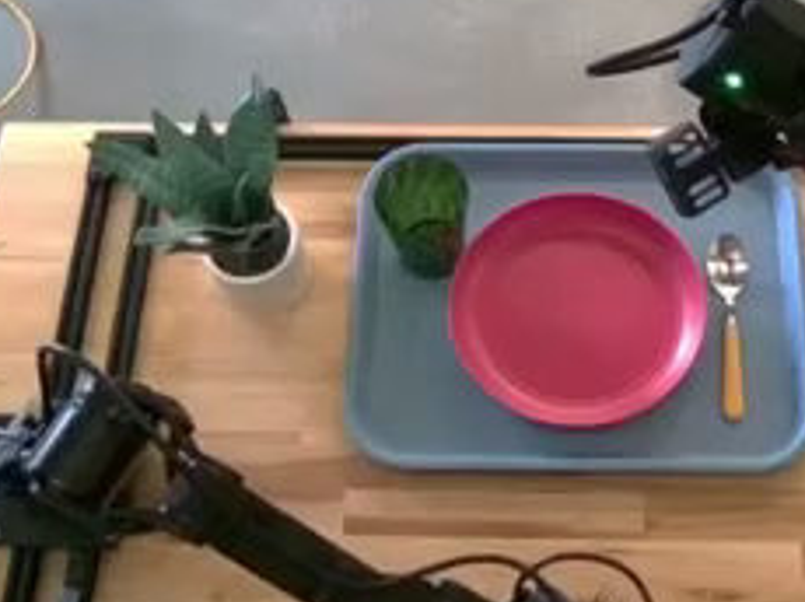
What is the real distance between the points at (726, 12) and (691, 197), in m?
0.138
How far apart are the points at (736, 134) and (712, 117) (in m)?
0.028
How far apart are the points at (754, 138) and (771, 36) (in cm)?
14.0
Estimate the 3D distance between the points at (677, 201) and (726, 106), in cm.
7.8
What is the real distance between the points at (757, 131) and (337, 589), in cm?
39.8
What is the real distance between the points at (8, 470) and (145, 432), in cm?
25.0
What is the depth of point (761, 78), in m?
0.593
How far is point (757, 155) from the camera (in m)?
0.729
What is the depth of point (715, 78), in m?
0.600
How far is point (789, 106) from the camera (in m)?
0.604
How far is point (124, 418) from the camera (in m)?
0.697
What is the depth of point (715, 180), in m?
0.711
